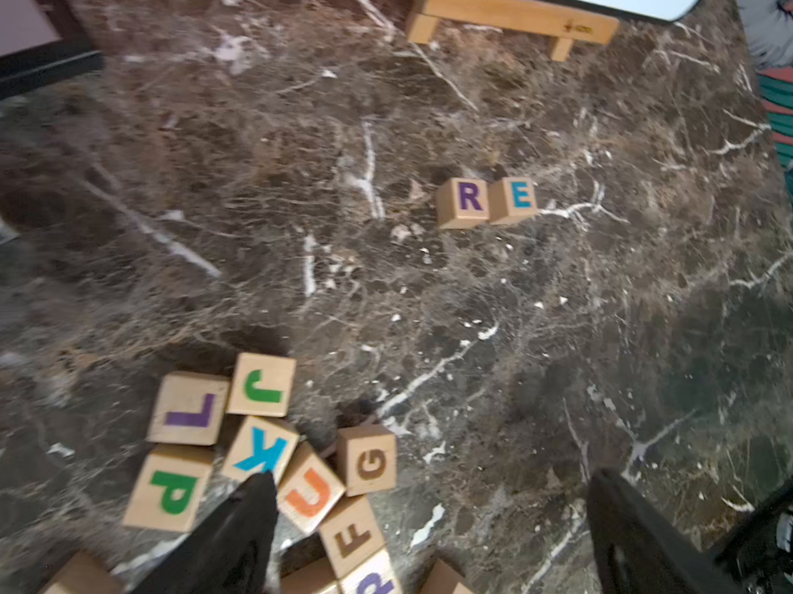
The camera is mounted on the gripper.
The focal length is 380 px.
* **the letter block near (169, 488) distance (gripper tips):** 0.161m
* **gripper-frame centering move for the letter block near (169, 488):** left: 0.125m and down: 0.083m
